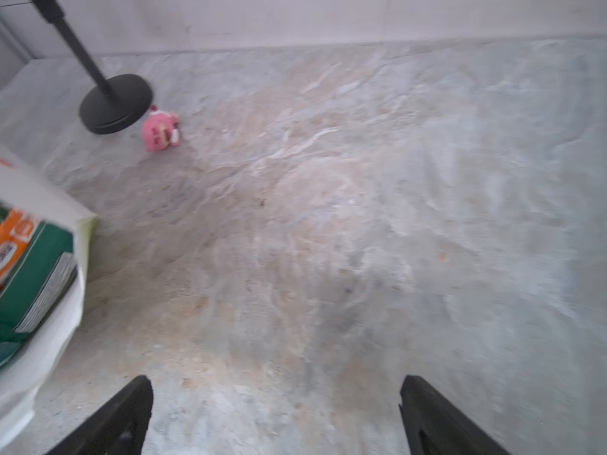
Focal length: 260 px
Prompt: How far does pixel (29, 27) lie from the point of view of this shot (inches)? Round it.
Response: 19in

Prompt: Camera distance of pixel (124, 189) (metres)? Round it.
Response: 0.30m

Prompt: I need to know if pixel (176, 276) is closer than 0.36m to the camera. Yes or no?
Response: Yes

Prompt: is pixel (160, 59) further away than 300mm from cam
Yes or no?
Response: Yes

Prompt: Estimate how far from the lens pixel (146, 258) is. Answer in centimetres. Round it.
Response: 25cm

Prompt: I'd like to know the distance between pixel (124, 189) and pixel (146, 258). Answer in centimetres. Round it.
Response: 11cm

